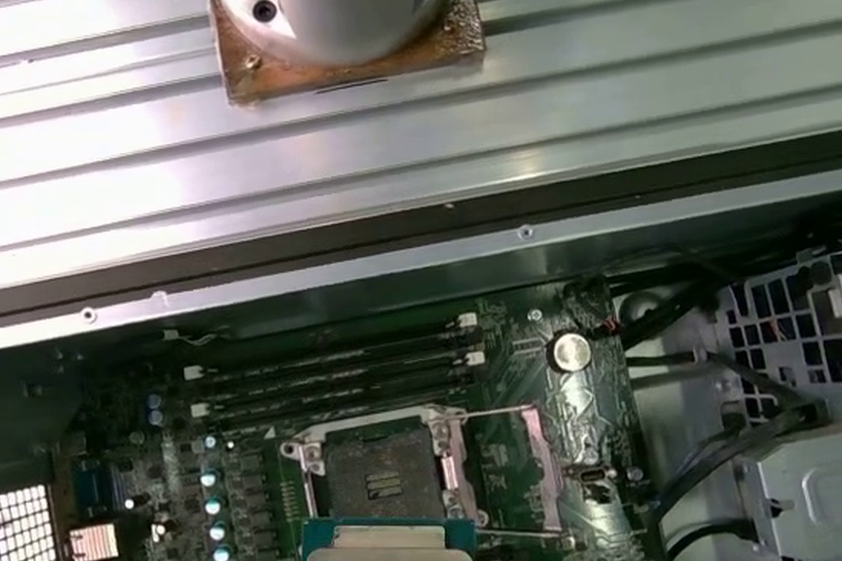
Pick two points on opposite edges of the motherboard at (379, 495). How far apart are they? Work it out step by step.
Physical size ≈ 29.6 cm
Edge pixels: (78, 529), (642, 467)
Apparent size = √((642 − 78)² + (529 − 467)²) = 567 px
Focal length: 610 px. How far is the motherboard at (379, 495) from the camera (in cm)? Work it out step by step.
Distance from the camera = focal length × physical size / apparent size = 610 × 29.6 / 567 = 31.8 cm
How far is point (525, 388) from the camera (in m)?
0.331
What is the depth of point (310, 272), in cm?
18.7
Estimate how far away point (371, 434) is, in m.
0.329
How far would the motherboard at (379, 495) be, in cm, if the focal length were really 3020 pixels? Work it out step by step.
Distance from the camera = focal length × physical size / apparent size = 3020 × 29.6 / 567 = 157.7 cm
